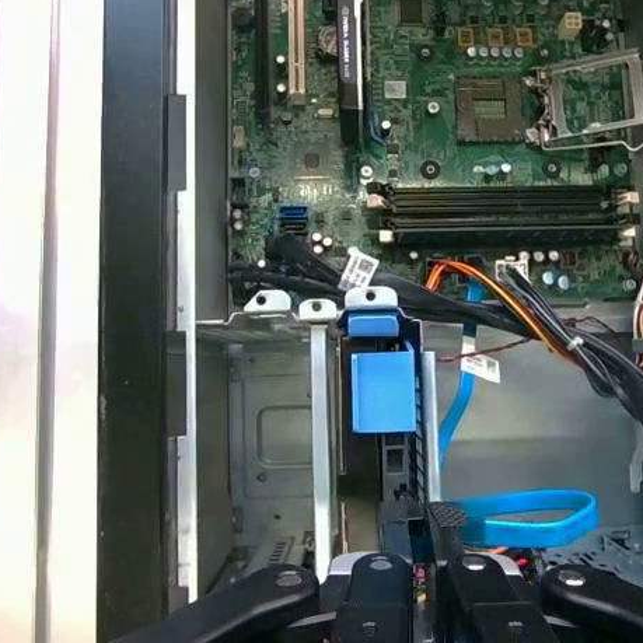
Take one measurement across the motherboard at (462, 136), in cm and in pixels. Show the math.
Actual size: about 22.6 cm
Edges: (231, 136), (610, 136)
Size in pixels = 610 - 231 = 379 px
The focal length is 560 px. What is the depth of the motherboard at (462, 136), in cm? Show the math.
Depth = focal length * actual size / size in pixels = 560 * 22.6 / 379 = 33.4 cm
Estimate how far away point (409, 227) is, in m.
0.32
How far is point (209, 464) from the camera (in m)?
0.27
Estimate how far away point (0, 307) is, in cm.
33.2
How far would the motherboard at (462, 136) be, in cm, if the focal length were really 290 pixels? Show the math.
Depth = focal length * actual size / size in pixels = 290 * 22.6 / 379 = 17.3 cm
